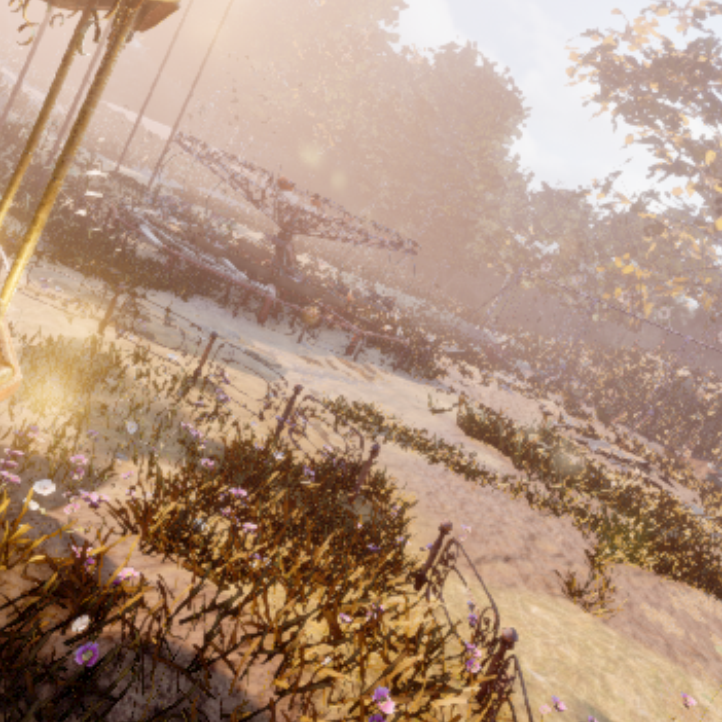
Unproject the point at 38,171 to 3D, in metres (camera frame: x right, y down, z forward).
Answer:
(-13.19, -8.00, 27.85)

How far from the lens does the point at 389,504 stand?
980cm

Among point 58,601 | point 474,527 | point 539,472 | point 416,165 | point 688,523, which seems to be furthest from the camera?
point 416,165

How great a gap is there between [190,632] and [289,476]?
4.16 meters

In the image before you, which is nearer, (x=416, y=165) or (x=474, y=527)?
(x=474, y=527)

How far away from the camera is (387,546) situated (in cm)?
828

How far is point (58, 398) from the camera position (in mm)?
9164

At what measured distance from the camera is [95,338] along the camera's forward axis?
37.9 ft

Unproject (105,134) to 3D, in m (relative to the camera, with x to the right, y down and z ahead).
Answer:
(-21.52, -19.66, 56.69)

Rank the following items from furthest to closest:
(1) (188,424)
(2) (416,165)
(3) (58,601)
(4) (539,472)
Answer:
(2) (416,165), (4) (539,472), (1) (188,424), (3) (58,601)

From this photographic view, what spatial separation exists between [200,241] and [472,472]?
13961 mm

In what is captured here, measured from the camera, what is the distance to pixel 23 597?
500 centimetres

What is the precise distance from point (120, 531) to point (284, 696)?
315cm

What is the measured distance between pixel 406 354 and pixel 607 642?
13.9 meters

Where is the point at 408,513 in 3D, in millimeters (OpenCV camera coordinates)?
(797, 2288, 10521)

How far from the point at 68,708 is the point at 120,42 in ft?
15.3

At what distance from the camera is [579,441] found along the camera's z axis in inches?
932

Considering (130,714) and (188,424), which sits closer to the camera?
(130,714)

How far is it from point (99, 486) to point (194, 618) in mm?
3503

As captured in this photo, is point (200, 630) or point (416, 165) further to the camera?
point (416, 165)

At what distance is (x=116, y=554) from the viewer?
6429mm

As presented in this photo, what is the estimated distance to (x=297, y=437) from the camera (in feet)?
38.4

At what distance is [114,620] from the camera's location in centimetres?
492
